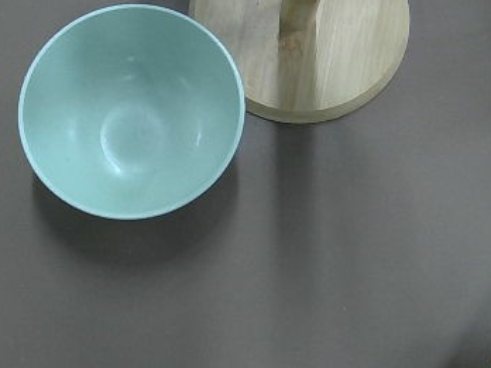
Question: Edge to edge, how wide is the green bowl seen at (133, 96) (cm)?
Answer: 13.4 centimetres

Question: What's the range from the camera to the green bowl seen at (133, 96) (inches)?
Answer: 17.2 inches

